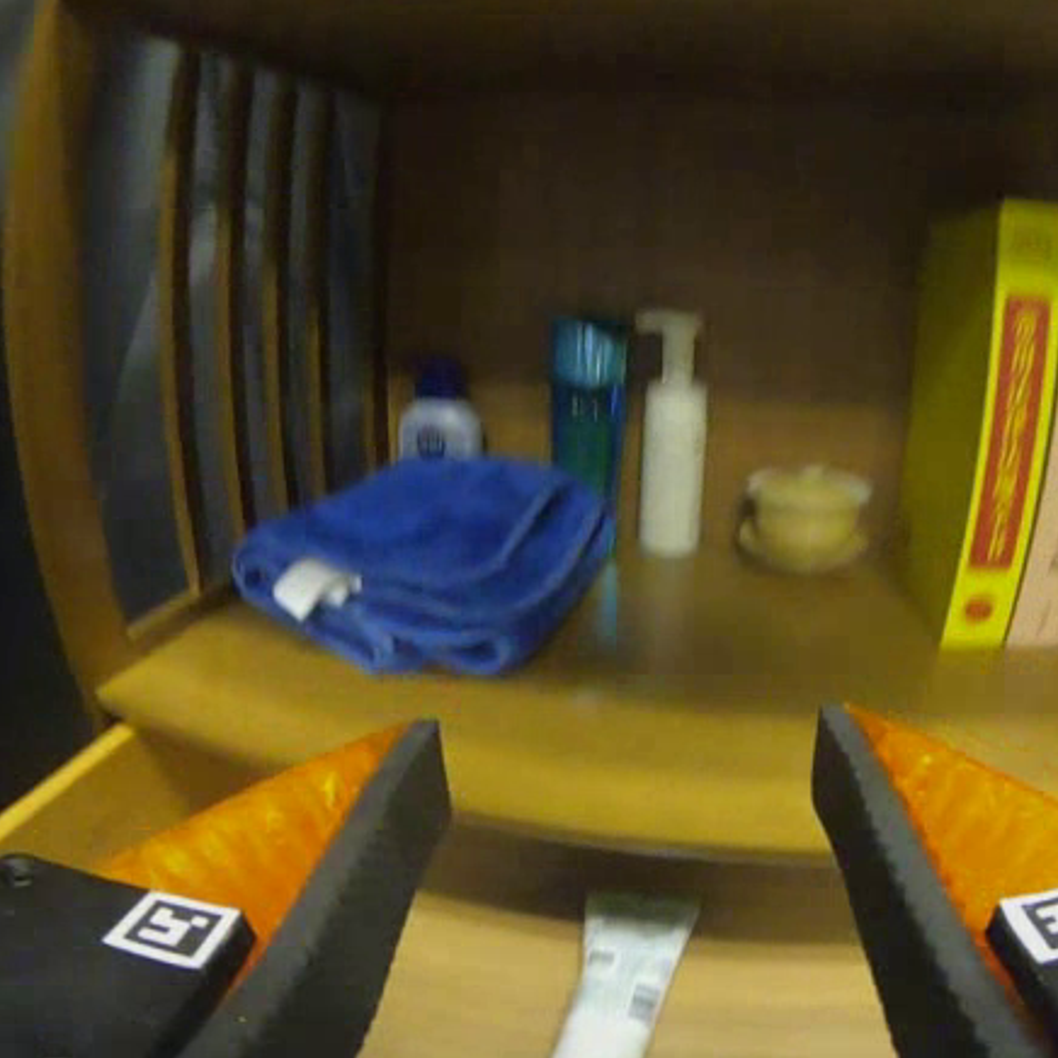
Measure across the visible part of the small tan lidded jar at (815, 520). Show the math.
True span ≈ 9.4 cm
Edges: (736, 520), (867, 520)
Span in pixels = 867 − 736 = 131 px
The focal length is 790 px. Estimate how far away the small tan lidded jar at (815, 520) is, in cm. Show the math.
Depth = focal length × true span / span in pixels = 790 × 9.4 / 131 = 56.7 cm
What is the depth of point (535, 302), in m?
0.617
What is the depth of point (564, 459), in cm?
57.8
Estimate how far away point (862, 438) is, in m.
0.591
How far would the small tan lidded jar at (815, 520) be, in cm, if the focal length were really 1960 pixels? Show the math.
Depth = focal length × true span / span in pixels = 1960 × 9.4 / 131 = 140.6 cm
